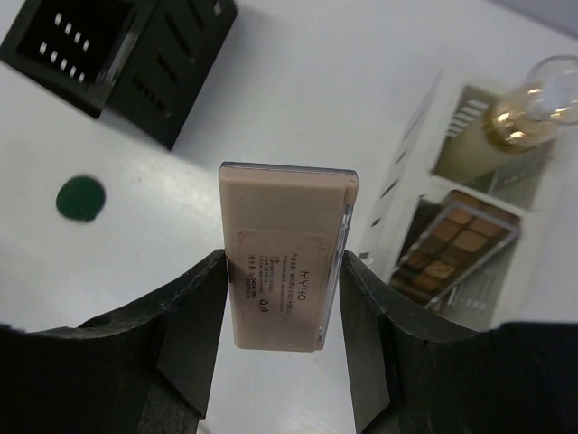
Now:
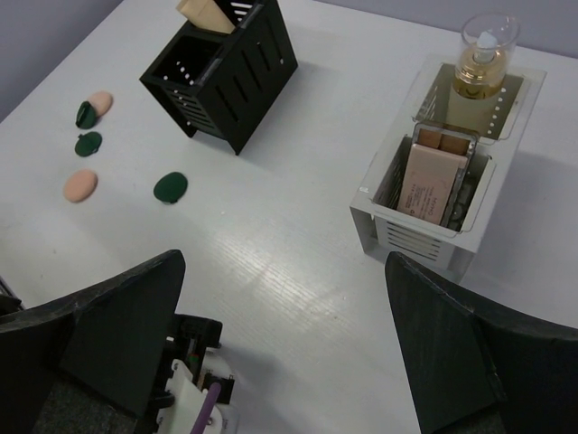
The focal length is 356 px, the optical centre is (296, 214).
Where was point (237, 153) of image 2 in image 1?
[170, 148]
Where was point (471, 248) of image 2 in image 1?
hidden
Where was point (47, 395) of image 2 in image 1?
on the gripper
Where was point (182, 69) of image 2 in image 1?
[66, 29]
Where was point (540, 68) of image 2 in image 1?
[536, 46]
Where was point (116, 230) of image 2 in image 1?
[12, 260]
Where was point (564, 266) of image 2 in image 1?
[542, 292]
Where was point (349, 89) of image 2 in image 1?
[311, 57]
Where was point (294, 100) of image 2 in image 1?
[239, 69]
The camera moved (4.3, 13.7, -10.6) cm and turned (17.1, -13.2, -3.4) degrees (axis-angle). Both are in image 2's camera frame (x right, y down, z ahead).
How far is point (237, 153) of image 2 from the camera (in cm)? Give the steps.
Match in image 1: (170, 148)
Lens distortion: small
With the camera's turn undone = (170, 148) rotated by (-17.1, 13.2, 3.4) degrees = (259, 252)
Disparity in y = 252 - 153 = 99 px
Pixels from centre = 252 - 214 = 38 px
Depth = (focal length * move down - pixels from centre * move ahead) / disparity = (356 * 13.7 - 38 * (-10.6)) / 99 = (4877.2 - (-402.8)) / 99 = 5280 / 99 = 53.3 cm
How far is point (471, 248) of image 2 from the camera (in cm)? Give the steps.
Match in image 1: hidden, so can't triangulate
Estimated depth ≈ 26.7 cm
